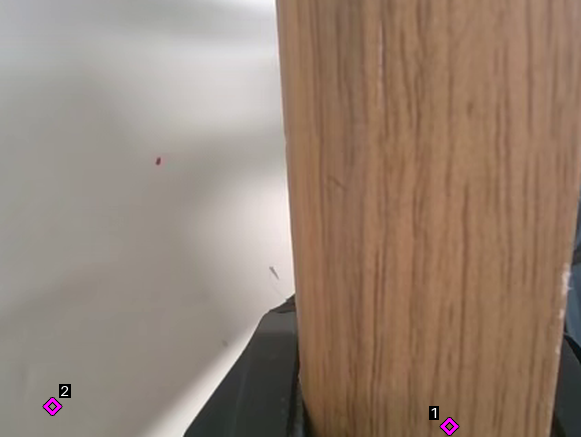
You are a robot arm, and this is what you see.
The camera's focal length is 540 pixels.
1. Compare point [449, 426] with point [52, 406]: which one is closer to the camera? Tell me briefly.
Point [449, 426] and point [52, 406] differ in depth, and the closer of them is point [449, 426].
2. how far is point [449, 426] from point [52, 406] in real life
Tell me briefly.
distance from point [52, 406] to point [449, 426] is roughly 14.0 cm
